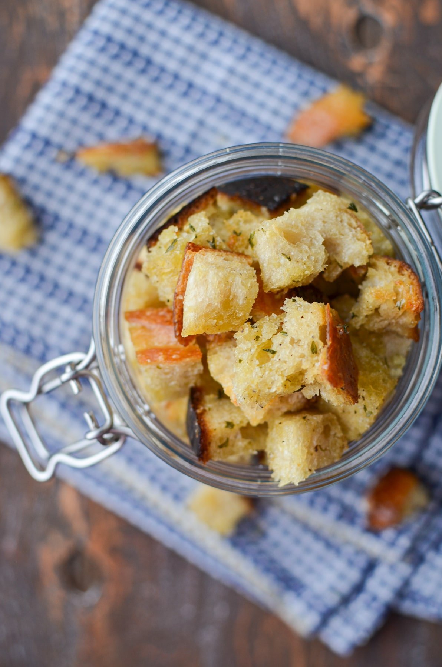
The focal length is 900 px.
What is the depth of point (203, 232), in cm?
24.7
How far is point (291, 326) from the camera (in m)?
0.233
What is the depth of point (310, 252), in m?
0.240
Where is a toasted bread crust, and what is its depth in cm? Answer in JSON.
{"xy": [184, 280], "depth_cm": 23.9}
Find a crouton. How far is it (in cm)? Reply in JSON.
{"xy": [294, 357], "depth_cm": 23.0}
